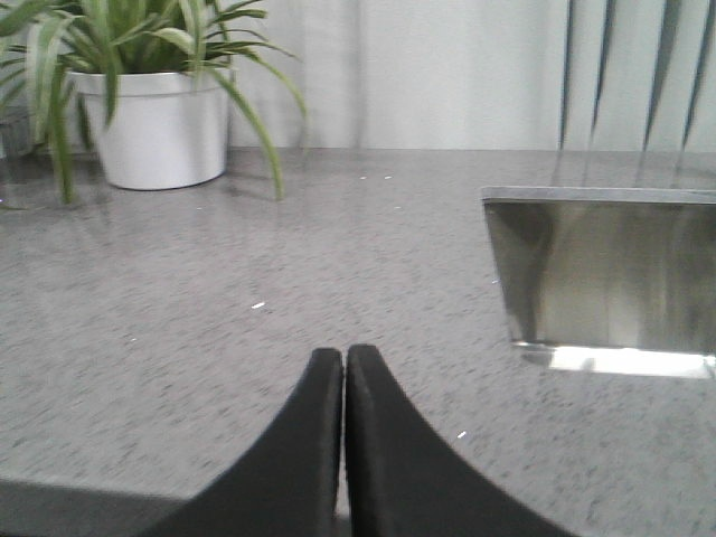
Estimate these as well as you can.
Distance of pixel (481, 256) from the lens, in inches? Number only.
18.6
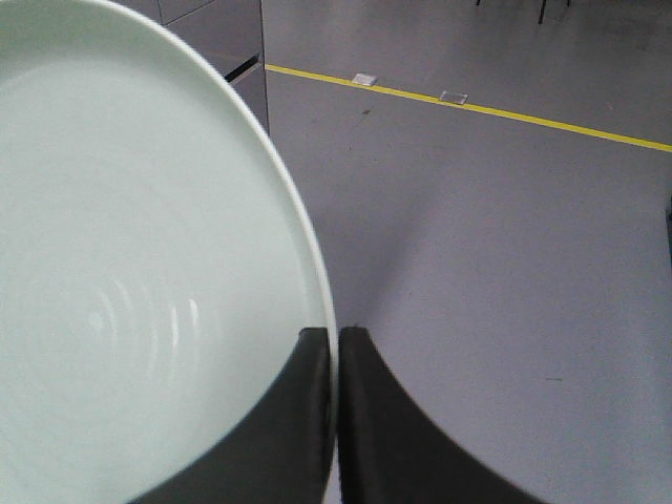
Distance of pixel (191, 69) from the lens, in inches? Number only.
5.2
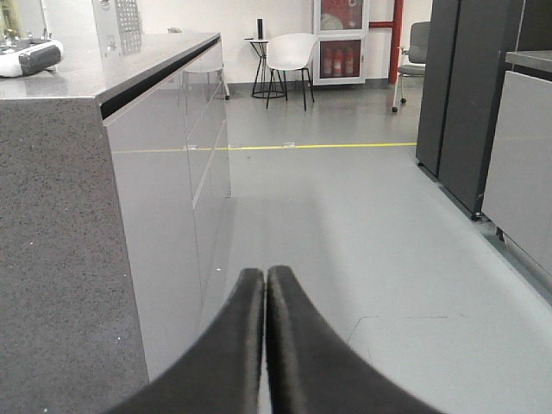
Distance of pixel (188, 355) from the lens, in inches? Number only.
2.9
